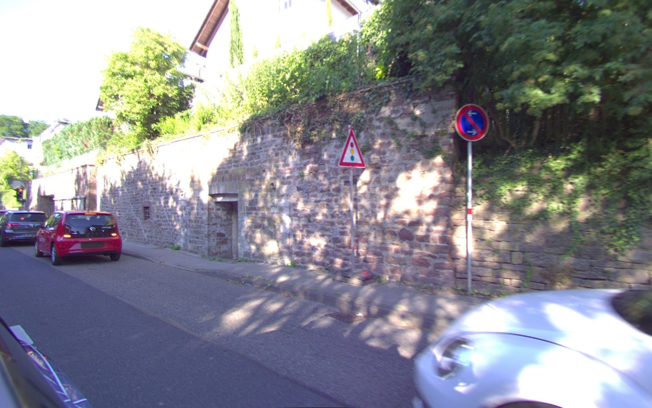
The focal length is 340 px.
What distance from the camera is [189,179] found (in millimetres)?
11388

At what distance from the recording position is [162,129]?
13.7 meters

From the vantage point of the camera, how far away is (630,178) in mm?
4646

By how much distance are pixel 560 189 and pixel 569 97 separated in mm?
1541

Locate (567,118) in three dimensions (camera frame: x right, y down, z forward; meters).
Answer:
(4.01, -1.33, 5.51)

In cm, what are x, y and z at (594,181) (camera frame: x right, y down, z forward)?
(389, -30, 482)

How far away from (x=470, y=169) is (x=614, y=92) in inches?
82.5

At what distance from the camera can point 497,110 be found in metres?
5.32

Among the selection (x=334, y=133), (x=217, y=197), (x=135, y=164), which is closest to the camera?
(x=334, y=133)

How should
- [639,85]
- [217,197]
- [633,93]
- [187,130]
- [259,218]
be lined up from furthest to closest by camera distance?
[187,130] → [217,197] → [259,218] → [639,85] → [633,93]

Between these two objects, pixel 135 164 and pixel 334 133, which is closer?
pixel 334 133

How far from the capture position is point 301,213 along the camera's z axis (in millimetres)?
8178

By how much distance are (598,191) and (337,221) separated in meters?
4.49

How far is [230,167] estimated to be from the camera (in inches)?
392

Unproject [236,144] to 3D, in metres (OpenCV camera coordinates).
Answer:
(-2.45, -1.64, 9.79)

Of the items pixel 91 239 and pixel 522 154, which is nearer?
pixel 522 154

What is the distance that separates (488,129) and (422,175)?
1288 millimetres

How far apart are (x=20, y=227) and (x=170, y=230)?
6573mm

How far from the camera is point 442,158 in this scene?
602 centimetres

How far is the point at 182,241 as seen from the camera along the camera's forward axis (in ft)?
38.4

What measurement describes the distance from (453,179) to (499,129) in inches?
41.0

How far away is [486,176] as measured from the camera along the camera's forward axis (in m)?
5.80
